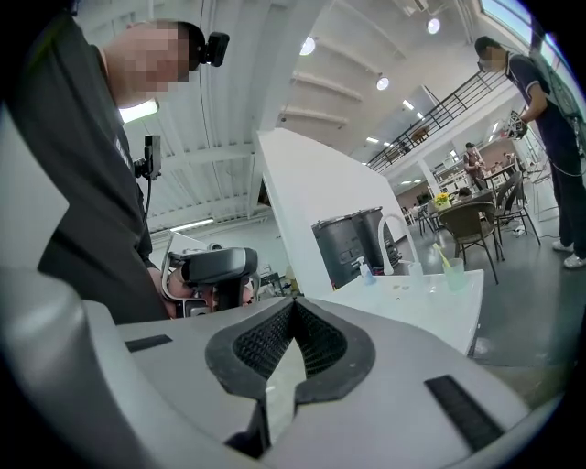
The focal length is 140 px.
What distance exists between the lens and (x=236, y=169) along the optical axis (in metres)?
2.408

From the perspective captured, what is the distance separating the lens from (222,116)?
1.304 m

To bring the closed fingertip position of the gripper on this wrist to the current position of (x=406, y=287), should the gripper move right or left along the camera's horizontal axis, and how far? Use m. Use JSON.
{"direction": "right", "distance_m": 0.512}

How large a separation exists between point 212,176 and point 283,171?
1726 millimetres

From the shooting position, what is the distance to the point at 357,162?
3.433 meters

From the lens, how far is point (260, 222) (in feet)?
15.652

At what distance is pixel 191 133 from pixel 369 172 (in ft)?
13.483

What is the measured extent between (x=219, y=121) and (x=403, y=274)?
10.159 feet

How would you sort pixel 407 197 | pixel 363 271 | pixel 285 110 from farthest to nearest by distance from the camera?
pixel 407 197, pixel 285 110, pixel 363 271

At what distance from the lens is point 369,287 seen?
67.9cm

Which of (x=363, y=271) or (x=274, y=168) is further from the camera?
(x=274, y=168)

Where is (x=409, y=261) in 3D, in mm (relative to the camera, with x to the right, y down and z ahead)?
(1811, 469, 1792)

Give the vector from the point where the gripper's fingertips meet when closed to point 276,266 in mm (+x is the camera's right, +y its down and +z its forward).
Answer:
(-573, 1088, 4400)

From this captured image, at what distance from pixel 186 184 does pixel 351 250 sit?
305.8 cm

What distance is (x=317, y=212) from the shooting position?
235.7 cm

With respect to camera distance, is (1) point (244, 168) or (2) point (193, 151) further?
(1) point (244, 168)

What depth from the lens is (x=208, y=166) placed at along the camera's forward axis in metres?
2.035

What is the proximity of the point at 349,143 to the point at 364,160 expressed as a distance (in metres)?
1.419

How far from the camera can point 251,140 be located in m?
1.884

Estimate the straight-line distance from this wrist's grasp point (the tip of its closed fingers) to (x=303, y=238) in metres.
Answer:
1.255

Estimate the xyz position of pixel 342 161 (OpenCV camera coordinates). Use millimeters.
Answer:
(1217, -1763, 3175)

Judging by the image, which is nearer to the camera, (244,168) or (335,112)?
(244,168)

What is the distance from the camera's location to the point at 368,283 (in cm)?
71.1

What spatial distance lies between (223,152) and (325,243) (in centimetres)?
193.4

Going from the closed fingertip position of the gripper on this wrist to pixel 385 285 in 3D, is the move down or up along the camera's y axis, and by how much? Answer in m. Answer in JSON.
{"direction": "down", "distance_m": 0.222}

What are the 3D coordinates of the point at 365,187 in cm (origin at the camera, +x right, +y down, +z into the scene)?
(179.2, -111.7, 318.2)

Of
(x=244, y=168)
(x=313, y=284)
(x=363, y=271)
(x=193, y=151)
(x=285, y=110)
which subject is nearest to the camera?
(x=363, y=271)
